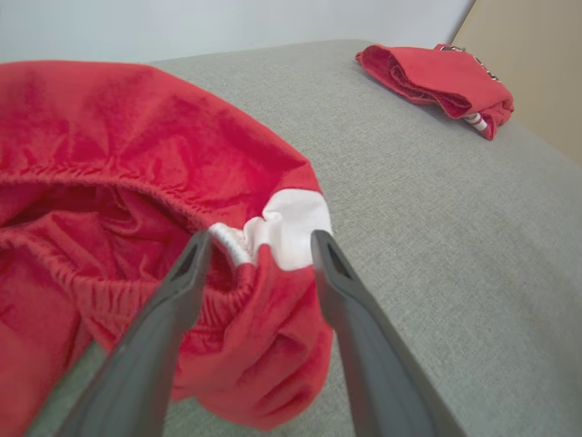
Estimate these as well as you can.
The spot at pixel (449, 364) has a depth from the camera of 17 cm.
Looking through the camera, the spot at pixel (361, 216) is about 22 cm away.
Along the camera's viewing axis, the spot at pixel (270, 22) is 54 cm out.
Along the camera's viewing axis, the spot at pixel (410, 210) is 24 cm out.
